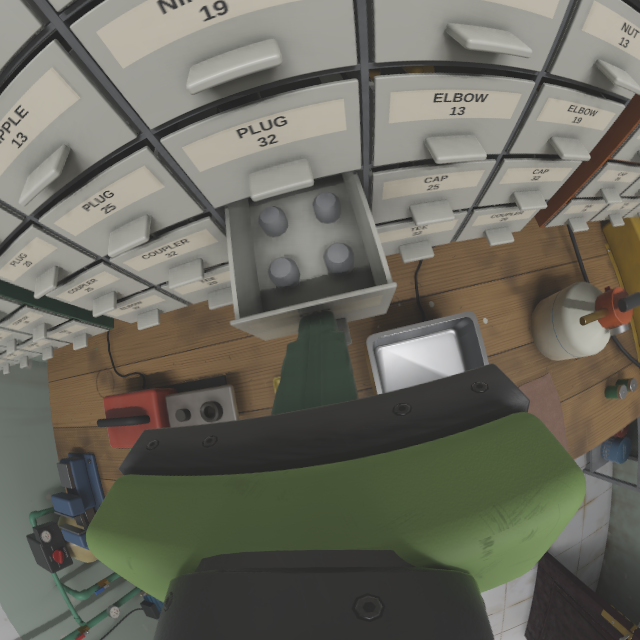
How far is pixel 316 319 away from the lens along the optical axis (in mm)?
171

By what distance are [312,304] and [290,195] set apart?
0.476 ft

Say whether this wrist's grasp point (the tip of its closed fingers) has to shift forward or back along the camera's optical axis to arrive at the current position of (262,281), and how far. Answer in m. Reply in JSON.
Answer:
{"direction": "forward", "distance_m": 0.057}

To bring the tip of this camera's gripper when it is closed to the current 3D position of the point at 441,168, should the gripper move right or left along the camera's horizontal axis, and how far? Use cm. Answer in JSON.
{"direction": "right", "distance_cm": 8.6}

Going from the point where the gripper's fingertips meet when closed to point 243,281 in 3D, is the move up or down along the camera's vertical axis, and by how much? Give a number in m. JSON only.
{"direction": "up", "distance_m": 0.034}

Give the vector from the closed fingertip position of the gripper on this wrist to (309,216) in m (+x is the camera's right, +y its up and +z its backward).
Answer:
(-0.010, 0.099, -0.064)

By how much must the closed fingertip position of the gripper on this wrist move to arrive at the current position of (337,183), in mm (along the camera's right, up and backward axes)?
(16, 135, -68)

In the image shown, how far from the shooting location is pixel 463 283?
0.56m

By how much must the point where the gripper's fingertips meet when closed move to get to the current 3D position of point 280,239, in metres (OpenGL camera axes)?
(-0.035, 0.077, -0.063)

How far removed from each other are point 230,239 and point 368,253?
0.11m

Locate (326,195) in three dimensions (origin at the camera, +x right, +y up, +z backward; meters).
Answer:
(0.005, 0.104, -0.229)

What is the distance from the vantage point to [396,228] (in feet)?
0.84

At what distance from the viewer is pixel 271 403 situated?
22.18 inches

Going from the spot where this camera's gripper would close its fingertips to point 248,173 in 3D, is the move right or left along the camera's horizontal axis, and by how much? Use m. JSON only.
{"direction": "left", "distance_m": 0.042}

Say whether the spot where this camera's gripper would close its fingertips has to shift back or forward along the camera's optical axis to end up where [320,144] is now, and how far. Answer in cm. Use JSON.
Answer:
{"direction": "back", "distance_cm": 4.3}

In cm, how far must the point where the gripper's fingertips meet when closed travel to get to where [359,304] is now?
3.0

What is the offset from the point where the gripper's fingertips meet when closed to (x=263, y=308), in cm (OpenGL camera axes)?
(-4.7, 1.6, -5.2)

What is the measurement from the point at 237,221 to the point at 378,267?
115 mm

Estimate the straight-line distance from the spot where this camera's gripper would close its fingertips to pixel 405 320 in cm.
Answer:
41.3

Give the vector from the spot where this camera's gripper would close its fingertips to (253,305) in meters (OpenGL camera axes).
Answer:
(-0.050, 0.017, -0.029)
